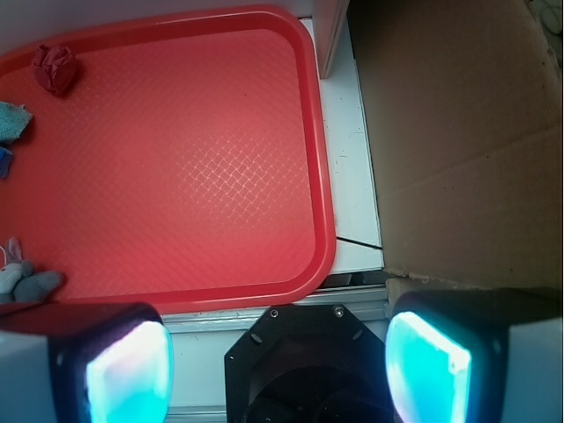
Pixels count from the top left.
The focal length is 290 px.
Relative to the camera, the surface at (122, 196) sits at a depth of 0.300 m.
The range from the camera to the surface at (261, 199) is 0.298 m.
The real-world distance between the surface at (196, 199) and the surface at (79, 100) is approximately 0.175 m.
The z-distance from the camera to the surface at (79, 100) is 0.308 m.
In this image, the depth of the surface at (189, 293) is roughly 0.291 m.
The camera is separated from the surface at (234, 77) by 0.308 m.
